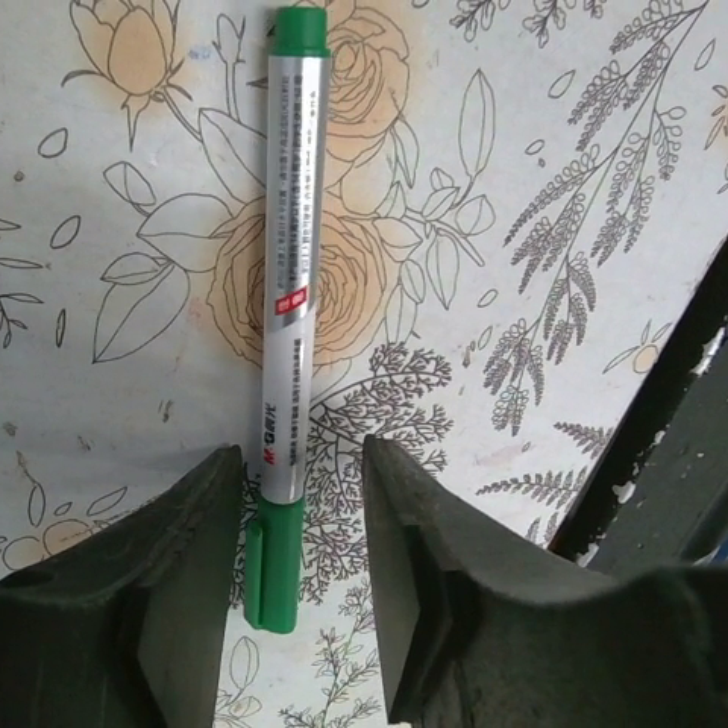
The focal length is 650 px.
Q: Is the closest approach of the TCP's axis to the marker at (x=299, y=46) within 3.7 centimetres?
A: No.
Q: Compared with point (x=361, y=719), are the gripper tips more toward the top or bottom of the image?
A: The gripper tips are nearer the top of the image than point (x=361, y=719).
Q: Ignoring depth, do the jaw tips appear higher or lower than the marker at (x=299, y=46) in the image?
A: In the image, the jaw tips appear lower than the marker at (x=299, y=46).
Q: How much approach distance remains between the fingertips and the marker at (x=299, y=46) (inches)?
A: Estimated 1.3 inches.
